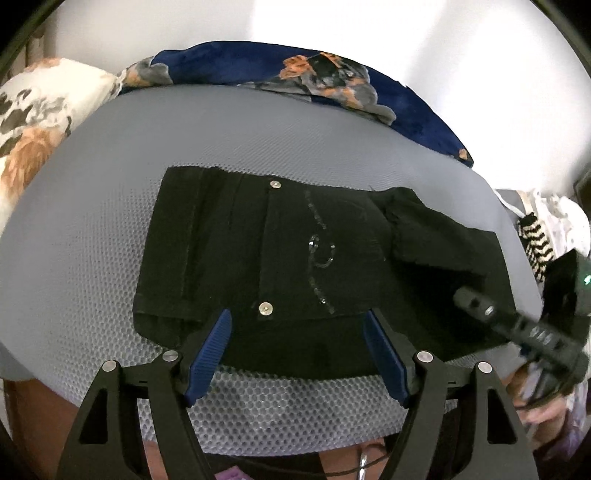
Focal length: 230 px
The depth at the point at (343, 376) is 0.162 m.
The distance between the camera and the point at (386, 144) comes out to 0.420 m.
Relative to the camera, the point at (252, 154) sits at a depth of 0.287 m.
